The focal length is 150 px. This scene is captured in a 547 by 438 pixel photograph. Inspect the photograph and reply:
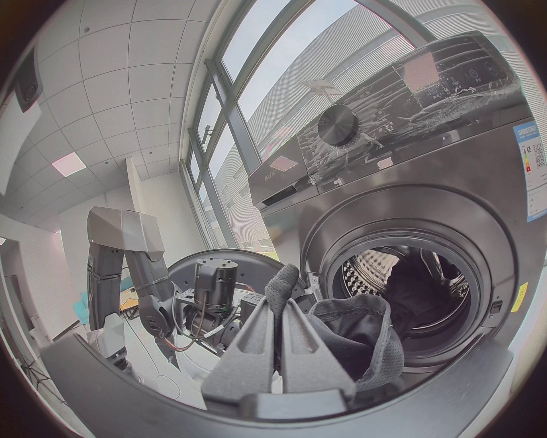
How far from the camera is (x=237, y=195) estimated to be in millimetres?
2016

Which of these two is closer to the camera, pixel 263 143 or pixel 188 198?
pixel 263 143

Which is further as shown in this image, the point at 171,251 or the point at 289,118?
the point at 171,251

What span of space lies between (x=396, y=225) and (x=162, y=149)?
389.5 centimetres

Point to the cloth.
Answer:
(353, 331)

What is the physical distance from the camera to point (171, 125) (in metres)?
2.15

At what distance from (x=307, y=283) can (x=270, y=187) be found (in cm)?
25.9

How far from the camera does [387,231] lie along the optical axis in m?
0.19

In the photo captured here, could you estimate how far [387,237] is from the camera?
186mm

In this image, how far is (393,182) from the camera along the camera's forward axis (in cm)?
15.5

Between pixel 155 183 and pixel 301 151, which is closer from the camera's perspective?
pixel 301 151

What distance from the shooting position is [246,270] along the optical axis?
1.003 ft

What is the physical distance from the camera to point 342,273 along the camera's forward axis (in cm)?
35.3

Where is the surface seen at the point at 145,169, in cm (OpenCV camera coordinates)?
(-312.9, -120.8, 279.0)

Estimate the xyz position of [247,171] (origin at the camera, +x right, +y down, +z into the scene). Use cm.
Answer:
(-24.5, -44.4, 133.3)

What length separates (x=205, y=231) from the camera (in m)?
3.30

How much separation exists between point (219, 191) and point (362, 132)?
258.0cm

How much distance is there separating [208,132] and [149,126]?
126.0 centimetres
